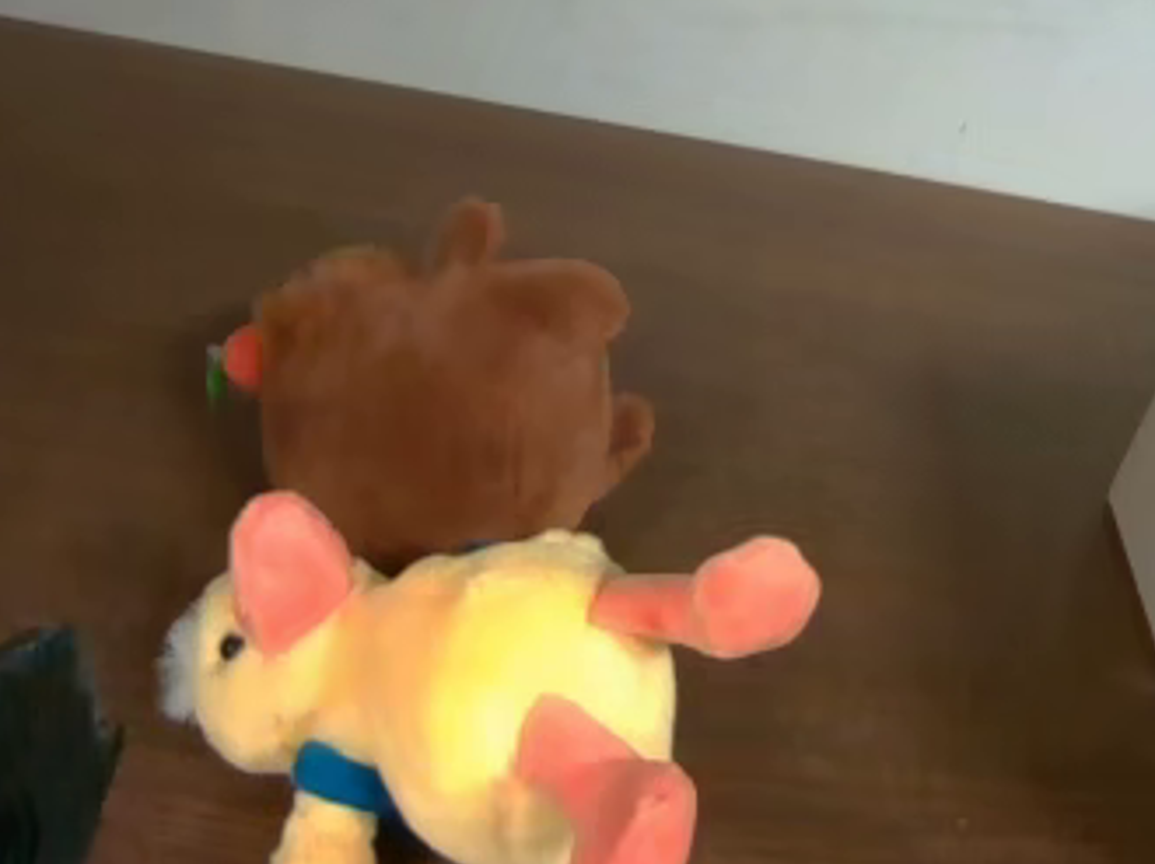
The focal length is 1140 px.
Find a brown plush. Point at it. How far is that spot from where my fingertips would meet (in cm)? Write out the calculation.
Where the fingertips would meet: pixel (645, 676), depth: about 9.5 cm
Brown plush: pixel (449, 428), depth: about 28.9 cm
Forward = object depth - fingertip depth = 28.9 - 9.5 = 19.4 cm
Right of the fingertips: about -5.2 cm
Down from the fingertips: about 0.5 cm
Distance = sqrt(forward^2 + right^2 + down^2) = sqrt(19.4^2 + (-5.2)^2 + 0.5^2) = 20.1 cm
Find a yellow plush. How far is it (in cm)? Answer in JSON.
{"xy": [456, 690], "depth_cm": 21.9}
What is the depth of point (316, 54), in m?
0.620
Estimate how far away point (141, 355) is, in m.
0.391
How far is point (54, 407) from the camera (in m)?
0.361
